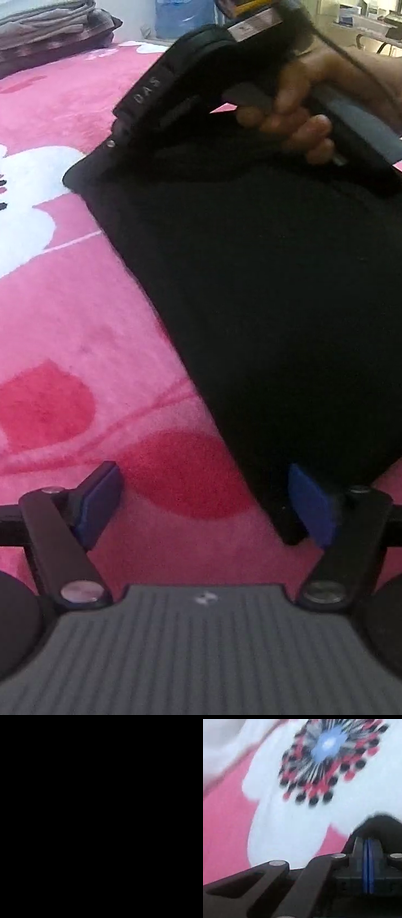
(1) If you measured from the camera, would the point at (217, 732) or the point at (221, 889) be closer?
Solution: The point at (221, 889).
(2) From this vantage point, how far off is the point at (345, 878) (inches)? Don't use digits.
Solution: Four inches.
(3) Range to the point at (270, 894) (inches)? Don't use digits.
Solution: Three inches.
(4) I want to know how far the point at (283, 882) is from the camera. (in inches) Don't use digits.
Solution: Three inches.
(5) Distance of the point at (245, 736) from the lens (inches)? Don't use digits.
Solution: Fifteen inches.
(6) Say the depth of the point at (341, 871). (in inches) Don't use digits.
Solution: Four inches.
